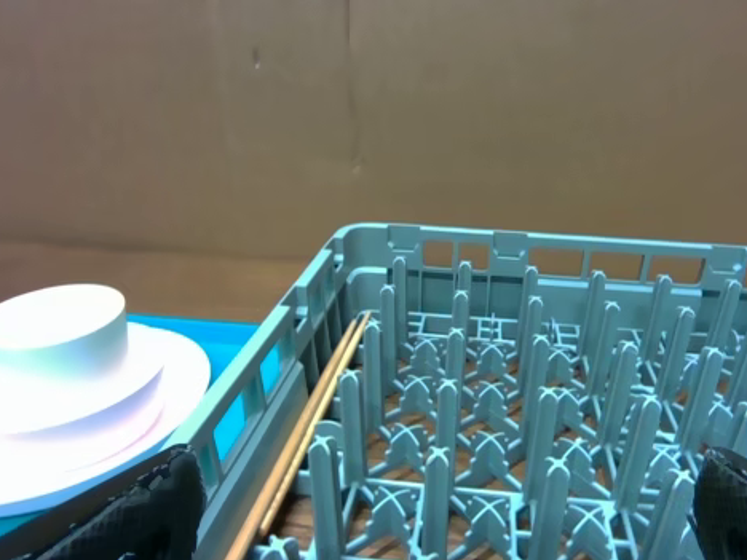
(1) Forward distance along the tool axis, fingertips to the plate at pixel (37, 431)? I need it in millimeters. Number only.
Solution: 151
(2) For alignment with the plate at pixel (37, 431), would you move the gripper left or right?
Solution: left
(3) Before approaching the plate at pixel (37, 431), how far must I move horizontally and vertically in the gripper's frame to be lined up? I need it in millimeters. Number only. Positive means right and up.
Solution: -227, -120
